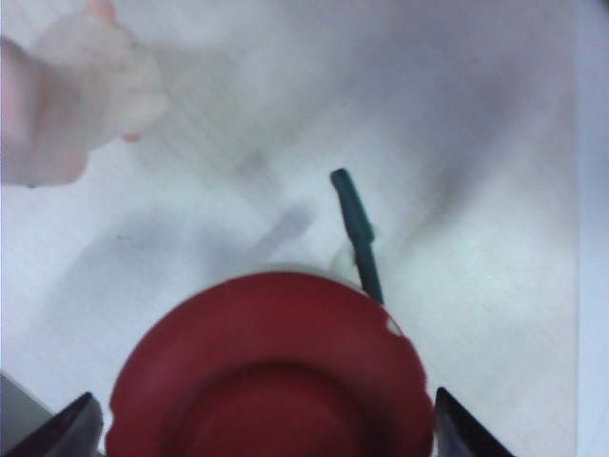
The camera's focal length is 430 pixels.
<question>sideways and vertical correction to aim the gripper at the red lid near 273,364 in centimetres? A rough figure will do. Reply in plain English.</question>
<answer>To point right at the red lid near 273,364, I need to shift 0 cm to the right and 2 cm up.</answer>
